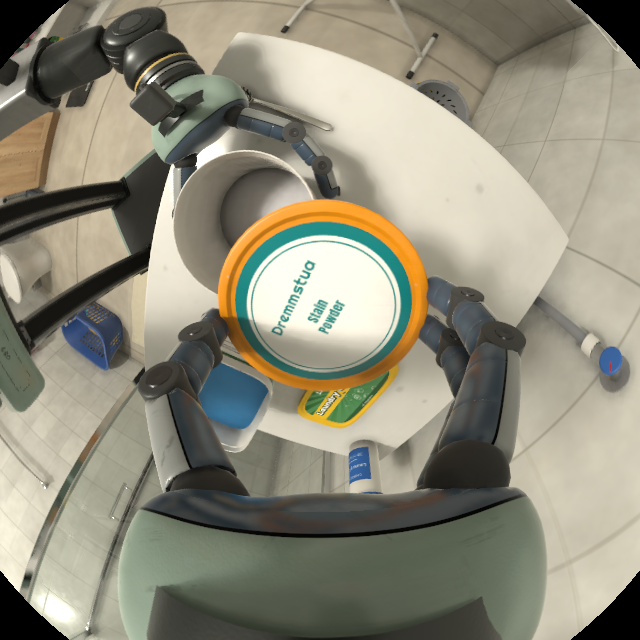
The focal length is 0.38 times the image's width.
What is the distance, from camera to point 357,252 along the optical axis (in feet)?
0.348

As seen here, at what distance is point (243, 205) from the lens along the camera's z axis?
0.665 feet

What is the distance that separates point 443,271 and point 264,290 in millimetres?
245

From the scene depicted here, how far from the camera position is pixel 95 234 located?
1.054 meters

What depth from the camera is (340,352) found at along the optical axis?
5.30 inches

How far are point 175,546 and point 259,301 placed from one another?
108 millimetres

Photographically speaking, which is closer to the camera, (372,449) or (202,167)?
(202,167)

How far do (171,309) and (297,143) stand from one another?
291 mm

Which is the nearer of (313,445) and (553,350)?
(553,350)

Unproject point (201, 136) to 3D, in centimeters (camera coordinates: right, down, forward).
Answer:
(-9.1, -14.1, 13.6)

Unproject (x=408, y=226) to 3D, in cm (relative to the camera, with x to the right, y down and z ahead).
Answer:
(10.1, -10.6, 25.2)

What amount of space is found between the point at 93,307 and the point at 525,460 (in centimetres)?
222.1

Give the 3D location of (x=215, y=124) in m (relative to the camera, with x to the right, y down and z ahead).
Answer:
(-0.079, -0.148, 0.132)

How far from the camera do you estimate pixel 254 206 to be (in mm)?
203

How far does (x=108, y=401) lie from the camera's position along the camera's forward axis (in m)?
1.159

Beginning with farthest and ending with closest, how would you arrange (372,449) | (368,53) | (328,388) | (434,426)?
(368,53) → (434,426) → (372,449) → (328,388)

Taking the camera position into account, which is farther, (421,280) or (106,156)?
(106,156)

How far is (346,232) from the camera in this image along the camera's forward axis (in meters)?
0.102

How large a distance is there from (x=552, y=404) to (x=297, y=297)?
394mm

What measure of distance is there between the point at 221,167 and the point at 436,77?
128.2 cm

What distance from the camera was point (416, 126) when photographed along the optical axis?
193mm

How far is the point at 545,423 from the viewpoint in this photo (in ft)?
0.744

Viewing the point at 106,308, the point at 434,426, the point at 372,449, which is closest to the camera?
the point at 372,449
